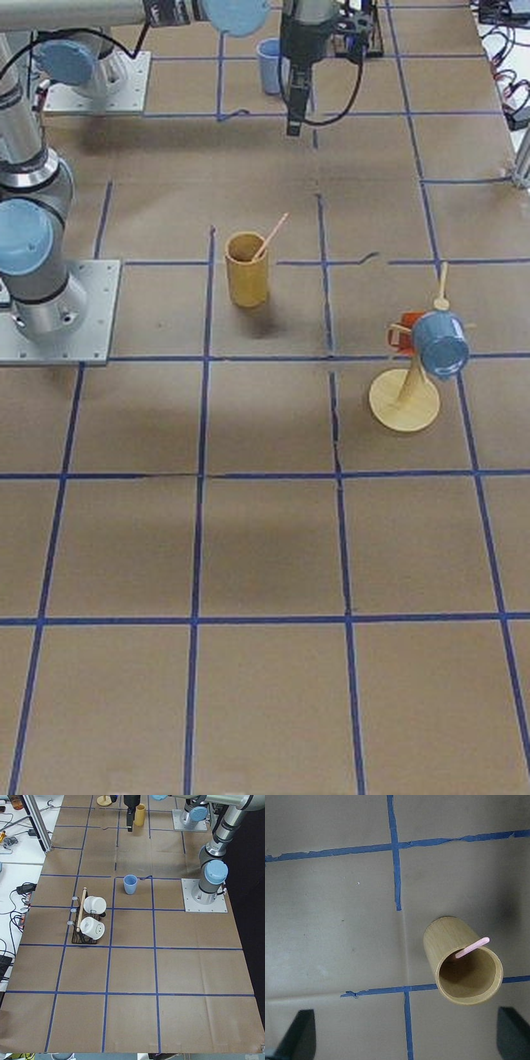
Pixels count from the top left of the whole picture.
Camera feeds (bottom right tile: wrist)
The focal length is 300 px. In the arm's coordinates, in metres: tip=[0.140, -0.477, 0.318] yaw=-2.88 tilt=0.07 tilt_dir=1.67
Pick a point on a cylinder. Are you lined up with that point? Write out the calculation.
Cylinder: at (464, 971)
Spot straight below the gripper: (392, 911)
Error right in the image ≈ 0.105 m
Error up in the image ≈ -0.084 m
Image right, in the arm's axes = (cos(yaw), sin(yaw)) = (cos(-2.88), sin(-2.88)) = (-0.966, -0.259)
Image up, in the arm's axes = (-sin(yaw), cos(yaw)) = (0.259, -0.966)
Move = error right * image right + error up * image up = 0.105 * (-0.966, -0.259) + (-0.084) * (0.259, -0.966) = (-0.123, 0.054) m
Target = tip + move = (0.140, -0.477) + (-0.123, 0.054) = (0.017, -0.423) m
Length of the move = sqrt((-0.123)^2 + 0.054^2) = 0.134 m
Lined up (within 0.02 m)? 0.134 >= 0.02, so no
